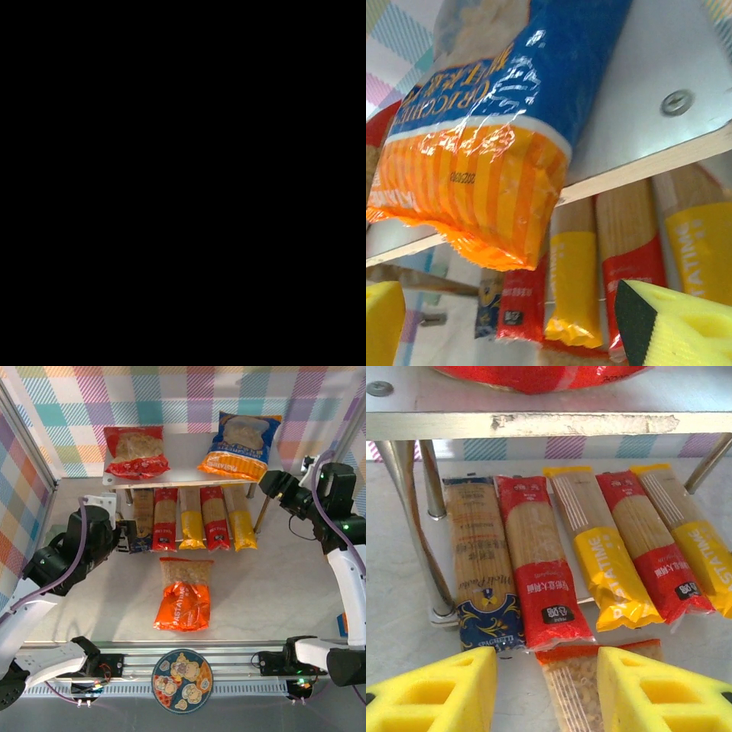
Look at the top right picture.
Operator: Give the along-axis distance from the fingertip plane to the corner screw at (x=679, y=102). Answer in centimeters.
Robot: 5.4cm
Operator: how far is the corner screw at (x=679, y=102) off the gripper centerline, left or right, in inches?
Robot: right: 2.7in
